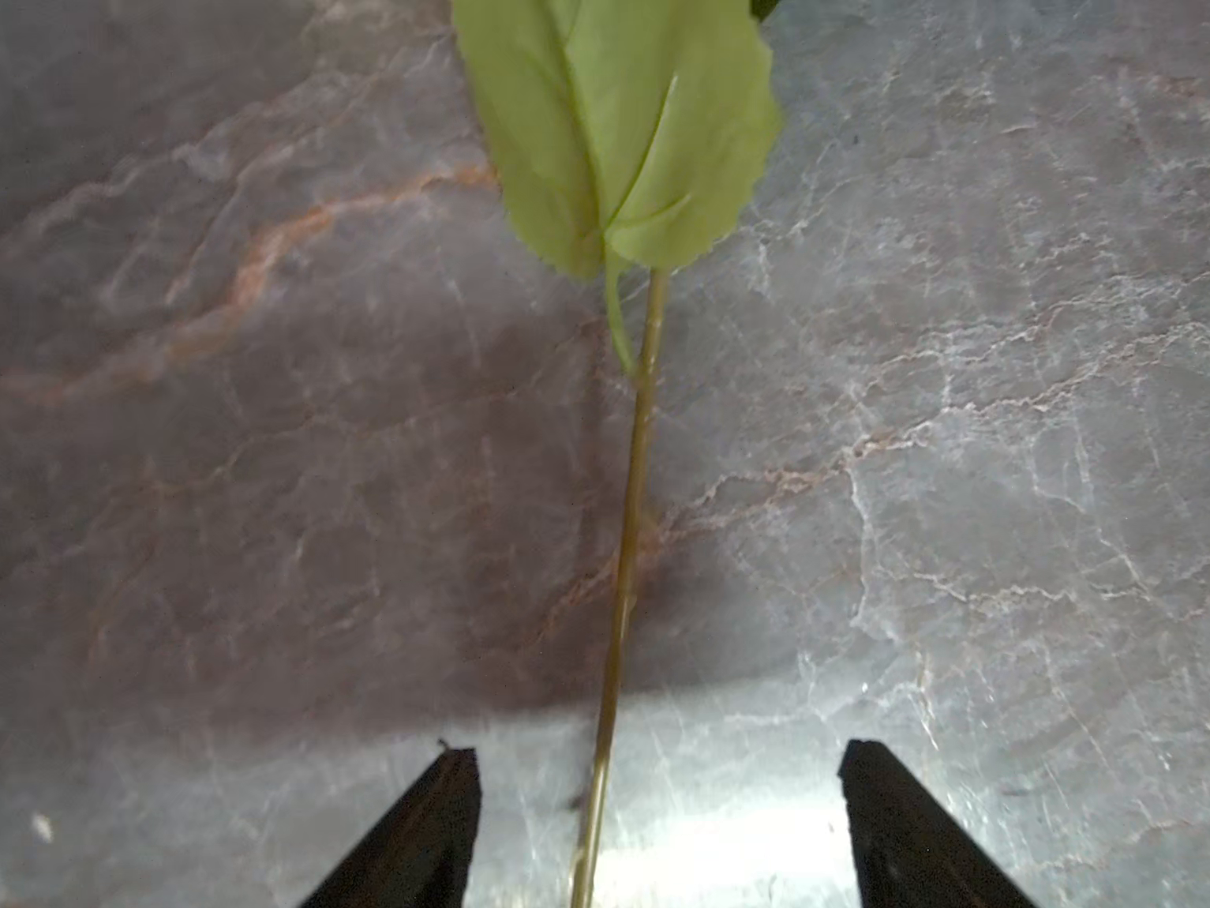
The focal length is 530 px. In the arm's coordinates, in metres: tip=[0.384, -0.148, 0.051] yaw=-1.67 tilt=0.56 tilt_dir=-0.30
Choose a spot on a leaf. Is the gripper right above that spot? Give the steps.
Leaf: at (623, 100)
Where the gripper would land: (642, 697)
Gap right in the image: about -0.007 m
Gap up in the image: about 0.123 m
Image right, in the arm's axes = (cos(yaw), sin(yaw)) = (cos(-1.67), sin(-1.67)) = (-0.099, -0.995)
Image up, in the arm's axes = (-sin(yaw), cos(yaw)) = (0.995, -0.099)
Move = gap right * image right + gap up * image up = -0.007 * (-0.099, -0.995) + 0.123 * (0.995, -0.099) = (0.123, -0.005) m
New position = tip + move = (0.384, -0.148) + (0.123, -0.005) = (0.507, -0.153) m
Length of the move = sqrt(0.123^2 + (-0.005)^2) = 0.123 m
Lined up (within 0.02 m)? 0.123 >= 0.02, so no
